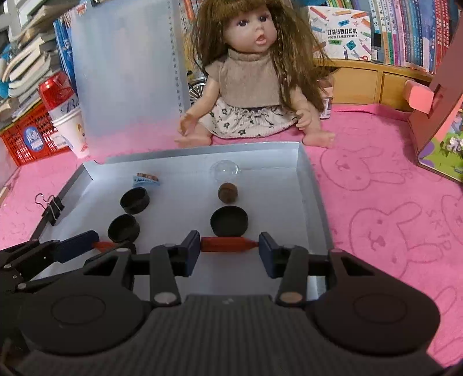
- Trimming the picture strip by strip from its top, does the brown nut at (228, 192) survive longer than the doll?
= yes
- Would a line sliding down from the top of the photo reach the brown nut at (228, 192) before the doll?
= no
